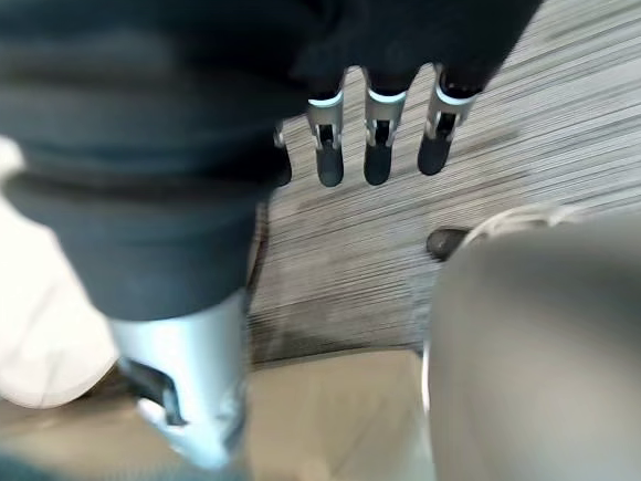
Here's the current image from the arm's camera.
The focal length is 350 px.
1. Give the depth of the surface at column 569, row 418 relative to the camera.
6.2 cm
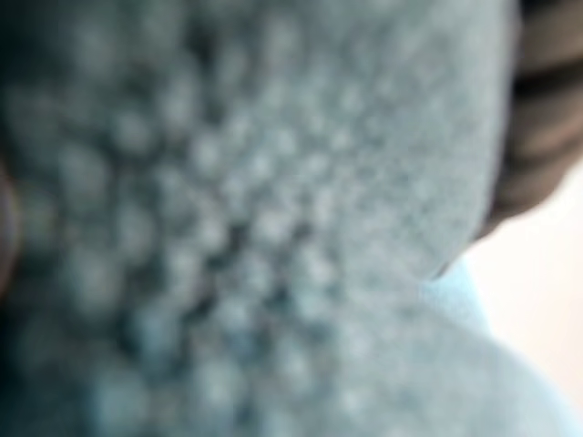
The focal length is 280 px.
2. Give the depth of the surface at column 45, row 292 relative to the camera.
2.9 cm
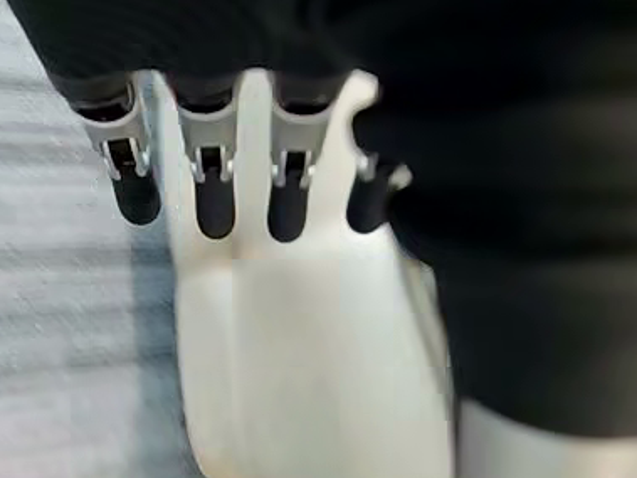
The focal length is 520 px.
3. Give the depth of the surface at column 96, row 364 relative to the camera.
57.4 cm
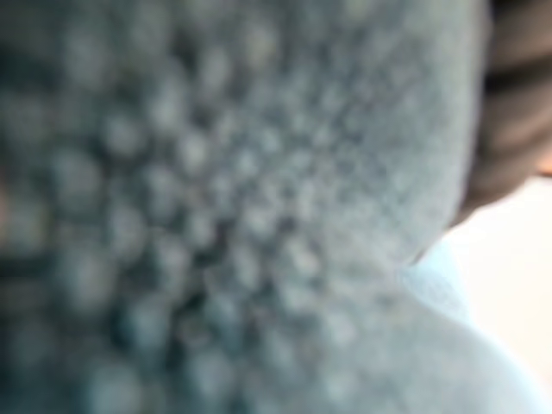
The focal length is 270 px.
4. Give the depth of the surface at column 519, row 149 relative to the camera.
5.8 cm
